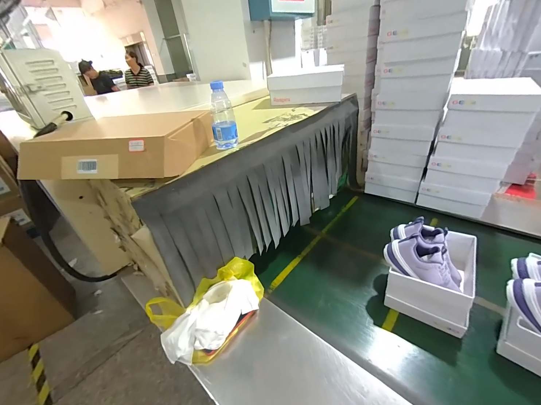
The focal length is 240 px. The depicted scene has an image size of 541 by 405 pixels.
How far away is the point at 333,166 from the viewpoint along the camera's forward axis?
1095 millimetres

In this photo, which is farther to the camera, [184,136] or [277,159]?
[277,159]

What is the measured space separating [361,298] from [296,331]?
0.788 feet

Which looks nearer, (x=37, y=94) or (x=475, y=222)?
(x=37, y=94)

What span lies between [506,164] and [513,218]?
37.0cm

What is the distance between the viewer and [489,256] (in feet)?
3.01

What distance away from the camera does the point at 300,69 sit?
2.19 m

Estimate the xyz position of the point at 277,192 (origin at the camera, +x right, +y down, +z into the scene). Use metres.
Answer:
(0.025, -0.033, 0.812)

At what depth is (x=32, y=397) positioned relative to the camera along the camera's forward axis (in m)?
1.25

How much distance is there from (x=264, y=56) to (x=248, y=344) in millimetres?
1901

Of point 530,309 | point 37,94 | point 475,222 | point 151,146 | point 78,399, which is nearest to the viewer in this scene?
point 151,146

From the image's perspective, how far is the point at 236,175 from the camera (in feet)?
2.13

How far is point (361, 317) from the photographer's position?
0.71m

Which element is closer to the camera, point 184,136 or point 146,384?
point 184,136

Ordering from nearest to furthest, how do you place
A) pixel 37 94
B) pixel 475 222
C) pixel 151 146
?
pixel 151 146 < pixel 37 94 < pixel 475 222

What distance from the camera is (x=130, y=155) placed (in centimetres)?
49.3

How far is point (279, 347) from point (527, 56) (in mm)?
2447

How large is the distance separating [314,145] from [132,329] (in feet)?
5.27

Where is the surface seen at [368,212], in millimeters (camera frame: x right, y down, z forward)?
(521, 51, 1269)

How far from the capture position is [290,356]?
62.2 centimetres

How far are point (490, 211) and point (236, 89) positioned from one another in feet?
5.65

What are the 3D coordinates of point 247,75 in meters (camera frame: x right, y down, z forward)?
(-0.174, -0.950, 1.794)

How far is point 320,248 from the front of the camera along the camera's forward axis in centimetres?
121.5
